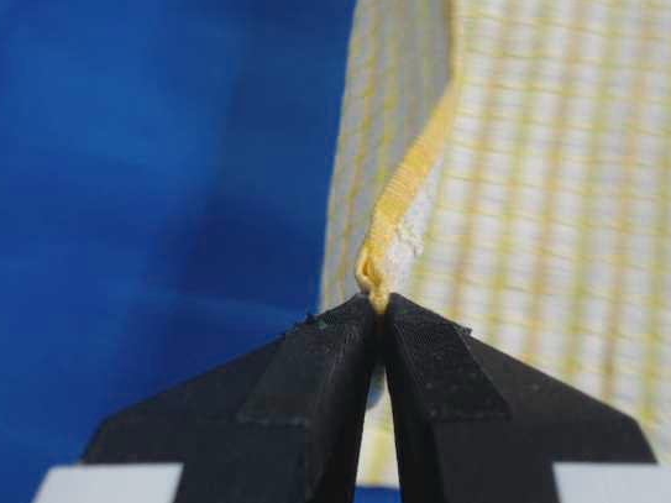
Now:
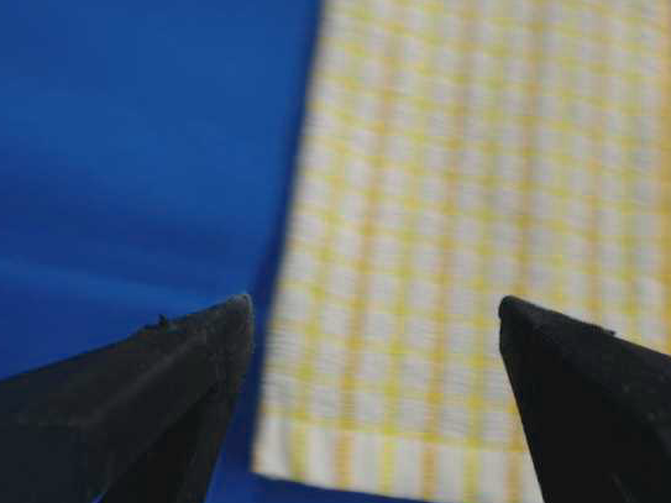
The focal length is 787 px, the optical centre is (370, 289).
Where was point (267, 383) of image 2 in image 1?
hidden
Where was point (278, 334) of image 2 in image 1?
hidden
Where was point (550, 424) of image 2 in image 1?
on the gripper
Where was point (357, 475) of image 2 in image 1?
hidden
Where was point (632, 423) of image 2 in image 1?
on the gripper
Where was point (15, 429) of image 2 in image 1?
on the gripper
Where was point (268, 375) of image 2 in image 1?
hidden
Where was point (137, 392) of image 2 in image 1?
on the gripper
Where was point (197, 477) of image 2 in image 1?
on the gripper
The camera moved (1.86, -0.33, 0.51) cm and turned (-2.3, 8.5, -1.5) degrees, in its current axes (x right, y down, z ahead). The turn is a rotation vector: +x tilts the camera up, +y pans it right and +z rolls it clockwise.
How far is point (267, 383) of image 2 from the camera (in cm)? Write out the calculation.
Same point in image 1: hidden, so can't triangulate
Depth ≈ 22.9 cm
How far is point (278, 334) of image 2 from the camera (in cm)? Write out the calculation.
Same point in image 1: hidden, so can't triangulate
Depth ≈ 23.6 cm
